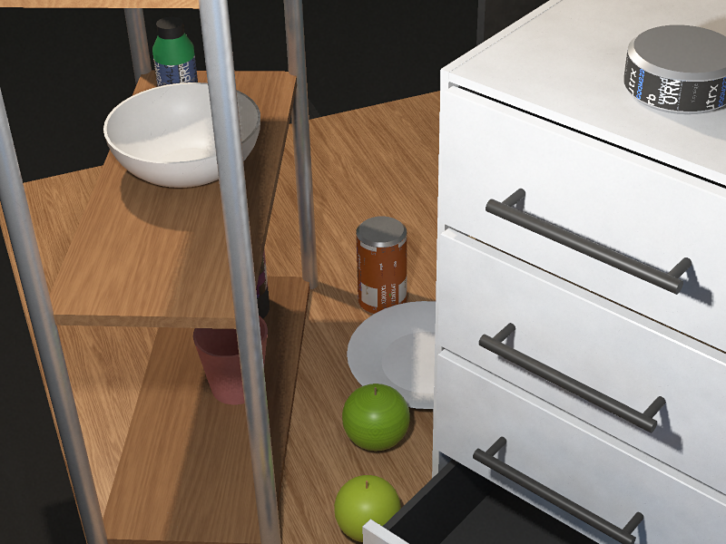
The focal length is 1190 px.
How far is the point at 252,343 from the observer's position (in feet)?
3.57

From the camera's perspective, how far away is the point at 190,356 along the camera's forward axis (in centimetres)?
151.9

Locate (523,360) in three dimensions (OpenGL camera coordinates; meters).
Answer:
(0.133, -0.074, -0.991)

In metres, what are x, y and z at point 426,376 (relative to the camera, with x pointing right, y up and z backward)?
(0.080, -0.131, -1.494)

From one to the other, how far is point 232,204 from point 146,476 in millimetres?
489

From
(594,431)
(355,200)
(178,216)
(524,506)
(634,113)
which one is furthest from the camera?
(355,200)

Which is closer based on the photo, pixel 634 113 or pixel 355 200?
pixel 634 113

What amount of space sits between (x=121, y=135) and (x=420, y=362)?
48.6cm

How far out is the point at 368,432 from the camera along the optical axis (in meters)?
1.36

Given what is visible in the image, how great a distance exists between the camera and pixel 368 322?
1555 millimetres

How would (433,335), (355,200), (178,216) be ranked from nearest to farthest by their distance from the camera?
(178,216) < (433,335) < (355,200)

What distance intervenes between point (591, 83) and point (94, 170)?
1.14 meters

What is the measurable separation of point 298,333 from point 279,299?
2.96 inches

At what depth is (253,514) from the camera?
131.3 cm

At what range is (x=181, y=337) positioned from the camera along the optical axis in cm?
154.8

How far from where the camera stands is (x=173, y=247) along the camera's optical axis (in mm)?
1170

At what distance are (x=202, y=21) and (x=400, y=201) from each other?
36.65 inches

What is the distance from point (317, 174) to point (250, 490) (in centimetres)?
66.2

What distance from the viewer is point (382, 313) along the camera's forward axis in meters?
1.57

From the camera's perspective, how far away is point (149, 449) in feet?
4.57

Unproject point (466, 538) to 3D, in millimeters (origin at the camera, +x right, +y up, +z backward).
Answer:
(111, -287, -1284)

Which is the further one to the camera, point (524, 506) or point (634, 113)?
point (524, 506)
